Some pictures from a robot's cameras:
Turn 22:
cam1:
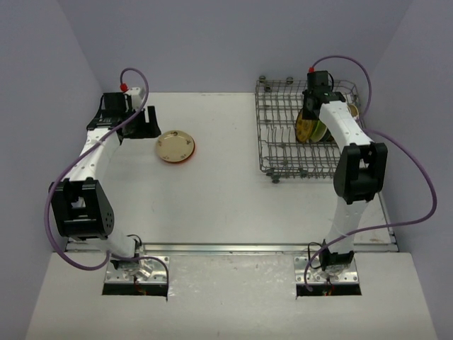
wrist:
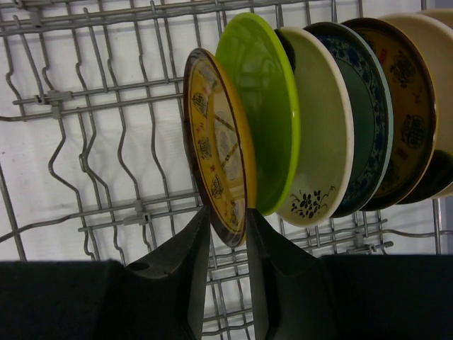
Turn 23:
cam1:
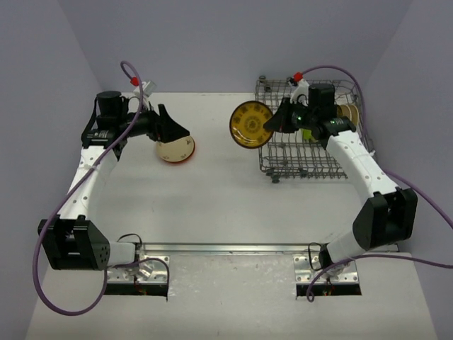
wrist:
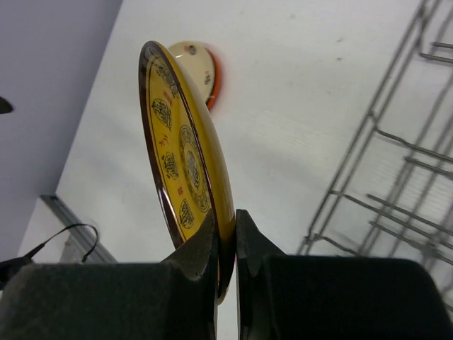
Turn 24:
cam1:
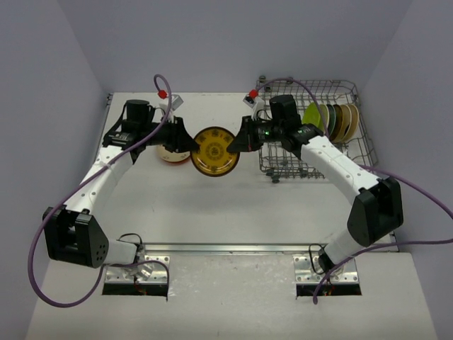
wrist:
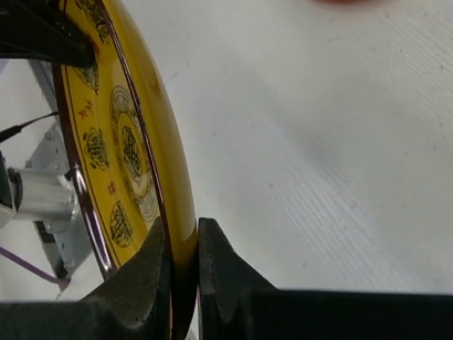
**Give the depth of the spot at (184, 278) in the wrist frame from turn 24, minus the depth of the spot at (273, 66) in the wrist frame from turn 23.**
-334 mm.

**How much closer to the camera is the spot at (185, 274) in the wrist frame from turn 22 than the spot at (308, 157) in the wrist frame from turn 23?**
309 mm.

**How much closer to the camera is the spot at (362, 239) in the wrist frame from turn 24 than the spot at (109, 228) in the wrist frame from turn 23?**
240 mm.

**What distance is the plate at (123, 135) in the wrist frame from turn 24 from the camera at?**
About 180 mm.

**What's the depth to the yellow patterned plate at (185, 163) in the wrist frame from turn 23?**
About 191 mm.

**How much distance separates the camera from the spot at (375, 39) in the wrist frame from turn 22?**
About 192 mm.

